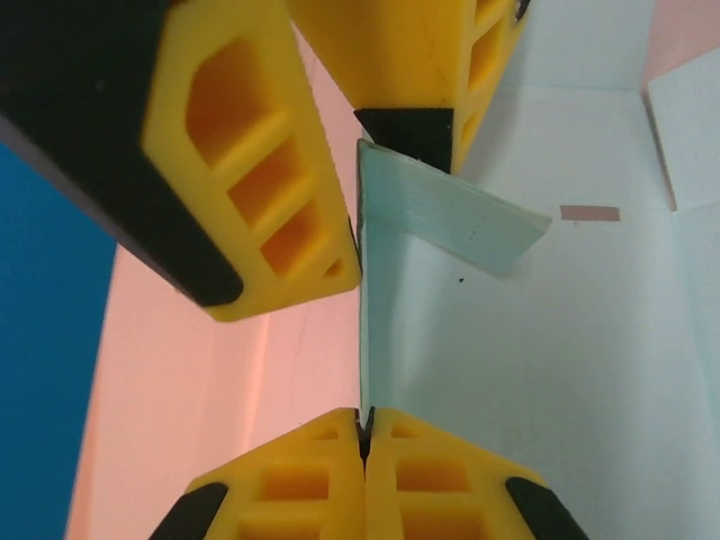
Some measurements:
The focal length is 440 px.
* **depth to pixel 89,387 (cm):** 35
* **pixel 448,47 z-depth (cm):** 7
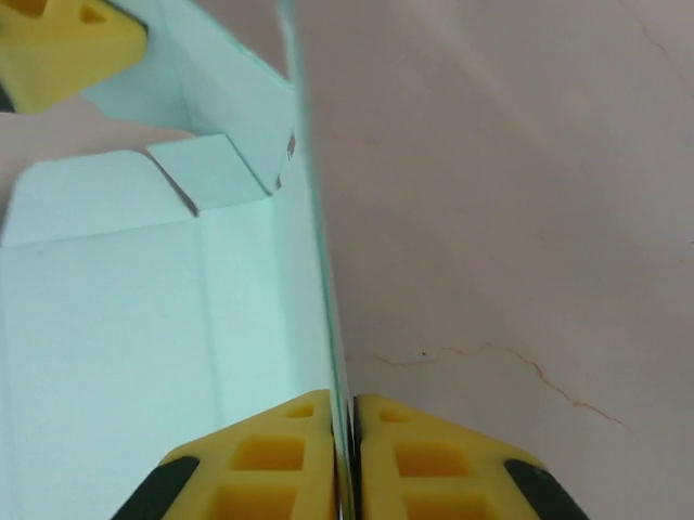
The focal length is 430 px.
* **depth to the box at 119,325 (cm):** 20
* **pixel 692,343 z-depth (cm):** 21
